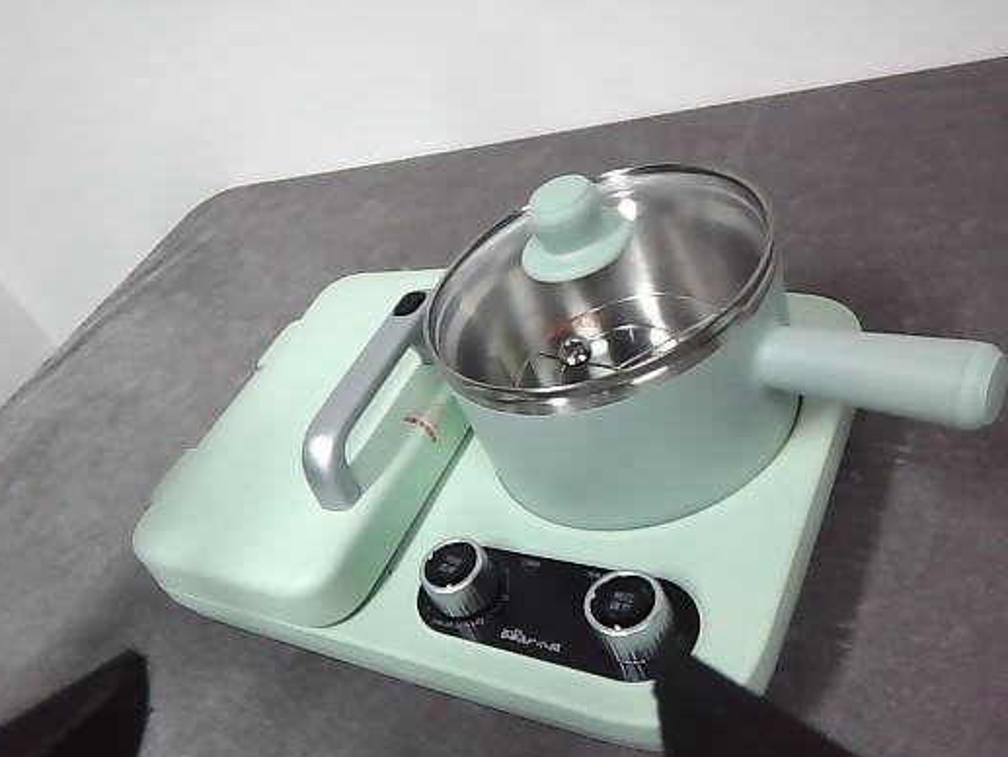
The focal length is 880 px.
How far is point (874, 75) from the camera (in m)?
0.677
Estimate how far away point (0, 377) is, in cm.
152.7
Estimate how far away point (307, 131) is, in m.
0.993
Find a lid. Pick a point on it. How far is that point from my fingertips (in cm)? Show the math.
Where the fingertips would meet: at (406, 677), depth ≈ 12.3 cm
Lid: at (607, 287), depth ≈ 39.4 cm
Forward = object depth − fingertip depth = 39.4 − 12.3 = 27.1 cm
Right of the fingertips ≈ 9.2 cm
Down from the fingertips ≈ -10.9 cm
Distance = √(forward² + right² + down²) = √(27.1² + 9.2² + (-10.9)²) = 30.6 cm
